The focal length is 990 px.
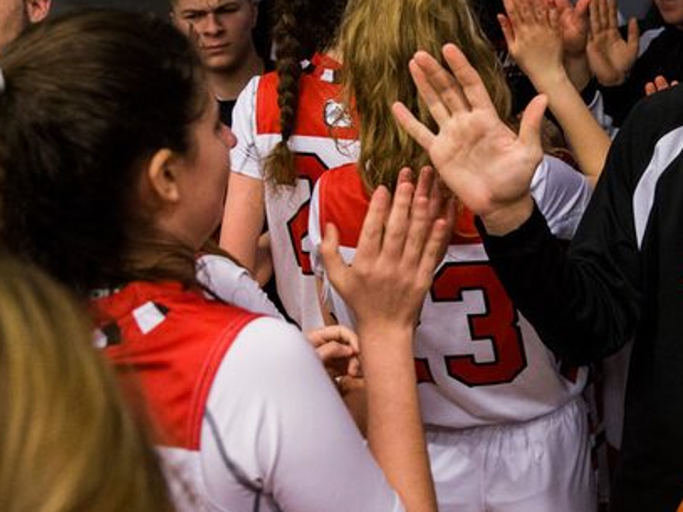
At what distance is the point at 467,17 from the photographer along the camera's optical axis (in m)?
1.85

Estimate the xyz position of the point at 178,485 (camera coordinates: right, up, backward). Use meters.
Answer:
(-0.17, -0.24, -1.03)

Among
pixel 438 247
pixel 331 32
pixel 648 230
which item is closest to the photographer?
pixel 438 247

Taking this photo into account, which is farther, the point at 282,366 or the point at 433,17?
the point at 433,17

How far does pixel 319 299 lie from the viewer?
7.10 feet

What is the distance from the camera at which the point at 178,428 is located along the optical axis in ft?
3.35

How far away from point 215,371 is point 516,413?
1.05m

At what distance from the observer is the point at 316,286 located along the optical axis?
7.16 ft

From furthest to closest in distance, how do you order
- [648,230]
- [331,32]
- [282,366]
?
[331,32] > [648,230] > [282,366]

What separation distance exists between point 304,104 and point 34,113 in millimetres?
1154

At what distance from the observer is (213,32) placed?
113 inches

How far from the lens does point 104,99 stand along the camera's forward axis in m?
1.07

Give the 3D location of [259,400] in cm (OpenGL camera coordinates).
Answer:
(-8, -15, -101)

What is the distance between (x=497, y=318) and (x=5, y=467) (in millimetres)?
1344

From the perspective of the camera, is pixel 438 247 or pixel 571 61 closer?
pixel 438 247

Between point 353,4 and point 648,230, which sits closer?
point 648,230

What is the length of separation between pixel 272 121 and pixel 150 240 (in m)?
1.10

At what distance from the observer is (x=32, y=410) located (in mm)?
630

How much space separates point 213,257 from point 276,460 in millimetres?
554

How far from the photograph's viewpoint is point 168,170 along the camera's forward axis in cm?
113

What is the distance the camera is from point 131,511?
2.12 ft

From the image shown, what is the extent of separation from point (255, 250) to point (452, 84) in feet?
3.35

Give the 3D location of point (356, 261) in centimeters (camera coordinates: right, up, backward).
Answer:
(2, -1, -128)
